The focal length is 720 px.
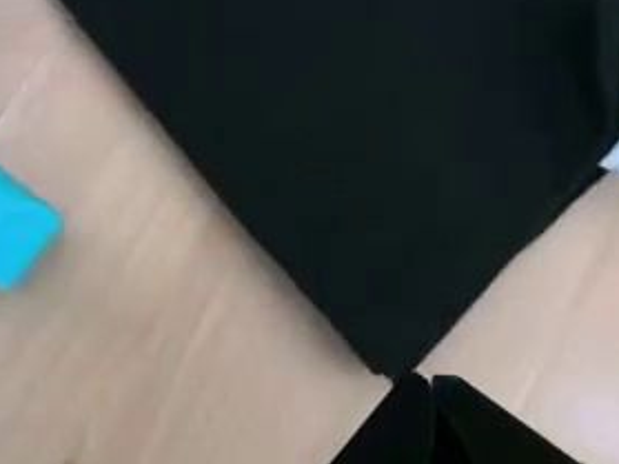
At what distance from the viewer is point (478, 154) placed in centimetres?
18.7

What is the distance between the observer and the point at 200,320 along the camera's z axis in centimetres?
16.5

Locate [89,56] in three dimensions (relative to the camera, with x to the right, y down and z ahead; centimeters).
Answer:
(-4.8, -3.8, 16.1)

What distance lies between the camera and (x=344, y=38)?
0.177 m

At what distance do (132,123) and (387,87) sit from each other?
0.062 m

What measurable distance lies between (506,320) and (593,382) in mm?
36

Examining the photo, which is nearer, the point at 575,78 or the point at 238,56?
the point at 238,56

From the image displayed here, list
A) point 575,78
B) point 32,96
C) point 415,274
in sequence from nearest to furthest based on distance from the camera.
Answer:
point 32,96
point 415,274
point 575,78

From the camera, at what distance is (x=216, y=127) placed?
165 millimetres

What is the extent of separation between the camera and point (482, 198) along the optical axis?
186mm

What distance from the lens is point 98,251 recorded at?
0.158m

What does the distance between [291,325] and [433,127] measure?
0.061m

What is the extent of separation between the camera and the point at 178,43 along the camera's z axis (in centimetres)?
16.3

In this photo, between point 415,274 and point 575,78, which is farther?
point 575,78

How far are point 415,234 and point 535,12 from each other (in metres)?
0.074

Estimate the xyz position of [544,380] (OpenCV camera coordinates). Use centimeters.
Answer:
(6.7, 4.2, 20.0)

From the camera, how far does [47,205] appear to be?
0.145m

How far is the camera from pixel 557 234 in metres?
0.206

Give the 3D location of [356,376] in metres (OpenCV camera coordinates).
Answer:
(0.012, 0.036, 0.177)

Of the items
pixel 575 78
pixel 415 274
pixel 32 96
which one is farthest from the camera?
pixel 575 78

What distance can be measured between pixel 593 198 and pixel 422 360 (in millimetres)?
75

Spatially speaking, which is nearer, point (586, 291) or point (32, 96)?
point (32, 96)

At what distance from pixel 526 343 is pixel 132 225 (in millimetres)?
112
